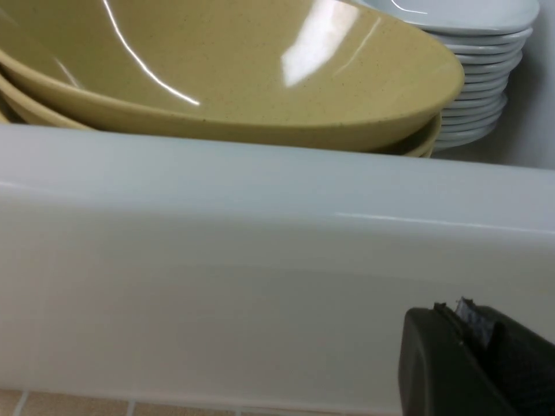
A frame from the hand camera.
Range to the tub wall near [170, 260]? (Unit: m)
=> 0.128
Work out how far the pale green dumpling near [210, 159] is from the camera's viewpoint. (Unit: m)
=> No pale green dumpling visible.
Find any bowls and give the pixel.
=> [206, 75]
